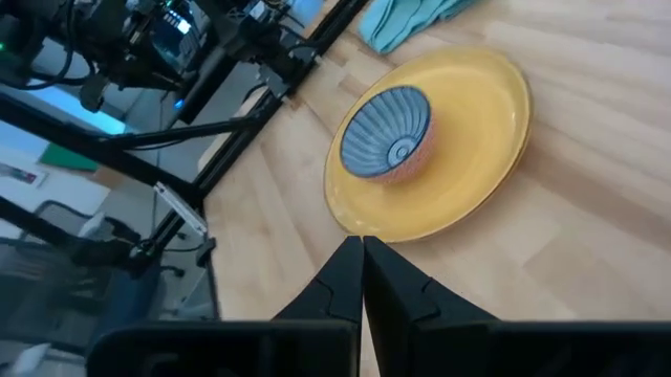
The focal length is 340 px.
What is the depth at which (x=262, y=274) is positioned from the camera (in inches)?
20.26

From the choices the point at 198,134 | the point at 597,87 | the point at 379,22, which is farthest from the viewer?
the point at 198,134

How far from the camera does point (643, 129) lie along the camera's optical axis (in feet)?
0.898

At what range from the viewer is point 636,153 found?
0.883 feet

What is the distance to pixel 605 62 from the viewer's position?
318 mm

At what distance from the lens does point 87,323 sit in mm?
1693

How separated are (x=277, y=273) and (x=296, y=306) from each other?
1.469 ft

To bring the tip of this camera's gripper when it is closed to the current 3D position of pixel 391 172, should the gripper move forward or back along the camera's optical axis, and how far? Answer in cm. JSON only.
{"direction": "forward", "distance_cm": 24.3}

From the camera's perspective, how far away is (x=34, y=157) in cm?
386.7

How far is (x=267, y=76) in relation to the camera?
0.782 meters

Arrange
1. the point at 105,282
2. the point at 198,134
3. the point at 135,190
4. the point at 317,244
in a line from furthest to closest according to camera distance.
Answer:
the point at 135,190 > the point at 105,282 > the point at 198,134 > the point at 317,244

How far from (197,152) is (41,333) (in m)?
1.483

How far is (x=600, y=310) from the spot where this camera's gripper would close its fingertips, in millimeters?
235

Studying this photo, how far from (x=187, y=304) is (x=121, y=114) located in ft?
12.680

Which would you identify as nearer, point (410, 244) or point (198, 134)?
point (410, 244)

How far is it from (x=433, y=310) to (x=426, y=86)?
1.414 feet

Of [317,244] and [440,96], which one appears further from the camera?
[317,244]

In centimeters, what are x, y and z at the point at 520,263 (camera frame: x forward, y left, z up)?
(29.0, -16.1, -6.2)

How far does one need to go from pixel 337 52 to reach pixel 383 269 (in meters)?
0.661

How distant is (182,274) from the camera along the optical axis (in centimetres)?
247.6

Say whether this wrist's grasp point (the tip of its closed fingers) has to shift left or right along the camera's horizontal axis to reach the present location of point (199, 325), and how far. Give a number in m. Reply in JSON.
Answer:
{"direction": "left", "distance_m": 0.024}

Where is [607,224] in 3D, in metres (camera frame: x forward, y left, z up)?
(0.261, -0.214, -0.026)

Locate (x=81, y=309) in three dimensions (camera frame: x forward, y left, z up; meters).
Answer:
(1.703, 1.278, -0.602)

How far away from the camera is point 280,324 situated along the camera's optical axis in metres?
0.036

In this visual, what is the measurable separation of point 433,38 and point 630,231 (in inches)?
14.39

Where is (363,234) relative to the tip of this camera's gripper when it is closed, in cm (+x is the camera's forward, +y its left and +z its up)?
(28.4, -2.5, -3.1)

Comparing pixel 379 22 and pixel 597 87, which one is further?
pixel 379 22
